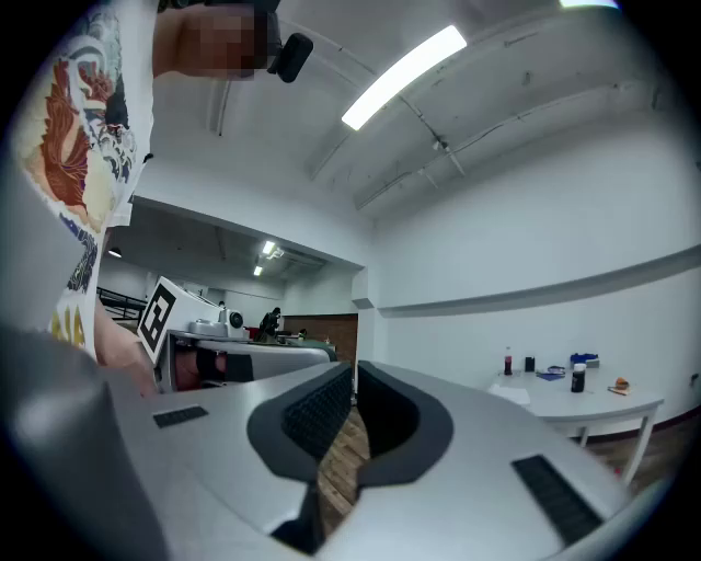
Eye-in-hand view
Measured from the camera, the spot at (216, 171) is 1.48 metres away.
Between the spot at (241, 225) and the spot at (489, 310), the distance is 2.92 metres.
The depth gap between the spot at (241, 225) and the farther spot at (312, 206) is 0.62 metres.
The range from the camera to the spot at (353, 317) is 3.30 metres.
From the lens, the spot at (489, 310) is about 1.43 metres away.
